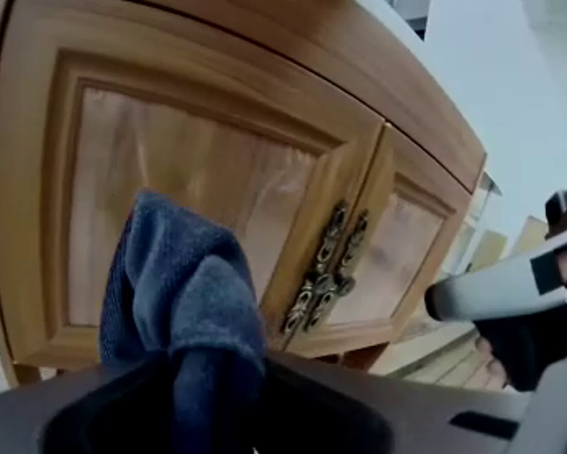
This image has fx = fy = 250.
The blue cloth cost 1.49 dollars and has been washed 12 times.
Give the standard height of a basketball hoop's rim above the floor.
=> 10 feet (about 3.05 metres)
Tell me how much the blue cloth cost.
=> The blue cloth cost 1.49 dollars.
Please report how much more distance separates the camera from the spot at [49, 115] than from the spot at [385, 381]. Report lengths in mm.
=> 22 millimetres
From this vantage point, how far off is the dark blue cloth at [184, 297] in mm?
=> 71 millimetres
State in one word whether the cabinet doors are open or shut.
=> Shut
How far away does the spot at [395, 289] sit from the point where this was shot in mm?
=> 371 millimetres
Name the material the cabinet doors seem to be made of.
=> Wood
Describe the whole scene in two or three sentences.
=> A dark blue cloth is in the grip of black fingers at the bottom of the view, in front of a wooden cabinet with two closed doors and ornate metal handles. A white and black device, with part of a hand near it, is on the right. Behind it are white walls and a blurry background.
